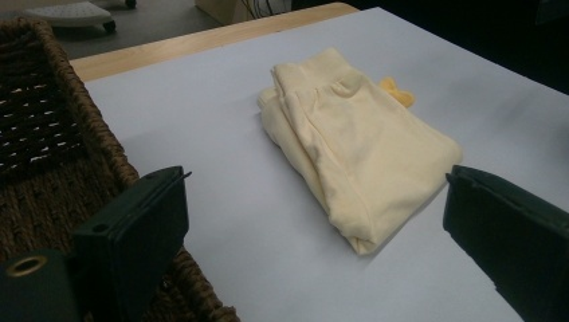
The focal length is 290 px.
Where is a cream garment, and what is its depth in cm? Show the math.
Location: (372, 158)
Endpoints: (278, 66), (416, 208)
Apparent size = √((416 - 278)² + (208 - 66)²) = 198 px
True size ≈ 18.5 cm
Distance from the camera = focal length · true size / apparent size = 290 · 18.5 / 198 = 27.1 cm
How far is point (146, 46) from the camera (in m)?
0.45
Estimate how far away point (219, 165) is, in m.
0.28
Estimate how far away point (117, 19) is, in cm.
170.0
